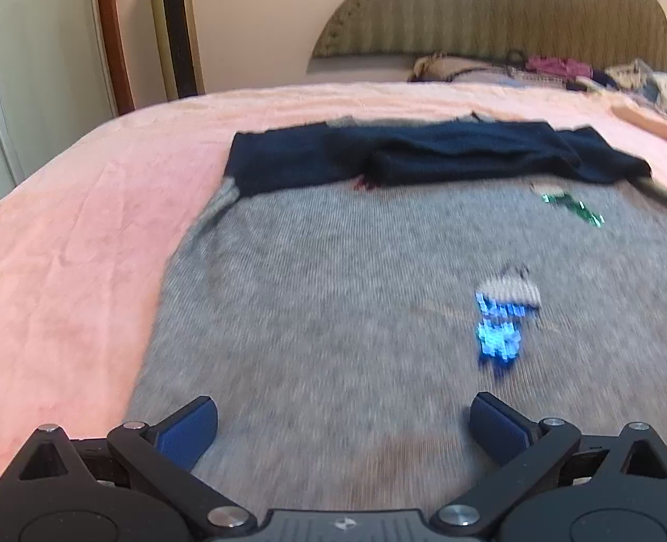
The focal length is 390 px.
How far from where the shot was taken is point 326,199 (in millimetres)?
276

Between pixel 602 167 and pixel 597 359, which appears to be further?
pixel 602 167

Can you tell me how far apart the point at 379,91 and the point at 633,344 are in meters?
0.566

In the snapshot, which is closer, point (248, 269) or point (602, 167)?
point (248, 269)

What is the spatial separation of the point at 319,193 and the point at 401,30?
131.7 centimetres

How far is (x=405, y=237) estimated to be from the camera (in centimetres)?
23.4

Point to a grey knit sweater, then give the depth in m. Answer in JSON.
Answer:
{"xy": [339, 293], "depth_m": 0.195}

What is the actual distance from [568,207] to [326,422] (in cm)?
24.9

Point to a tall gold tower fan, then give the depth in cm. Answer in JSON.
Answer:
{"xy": [175, 25], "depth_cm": 100.6}

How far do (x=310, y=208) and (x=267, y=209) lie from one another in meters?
0.030

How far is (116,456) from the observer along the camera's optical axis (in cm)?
7.6

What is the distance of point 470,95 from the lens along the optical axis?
605 millimetres

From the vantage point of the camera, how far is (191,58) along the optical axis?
108.5cm

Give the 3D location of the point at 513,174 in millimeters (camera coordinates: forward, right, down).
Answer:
(304, 151, -85)

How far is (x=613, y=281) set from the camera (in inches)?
7.60

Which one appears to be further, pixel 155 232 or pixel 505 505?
pixel 155 232

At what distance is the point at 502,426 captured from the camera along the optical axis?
103mm

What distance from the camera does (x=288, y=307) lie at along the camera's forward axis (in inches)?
7.38

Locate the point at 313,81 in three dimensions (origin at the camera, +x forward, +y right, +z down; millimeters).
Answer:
(1375, -80, -721)

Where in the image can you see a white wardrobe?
[39, 62]
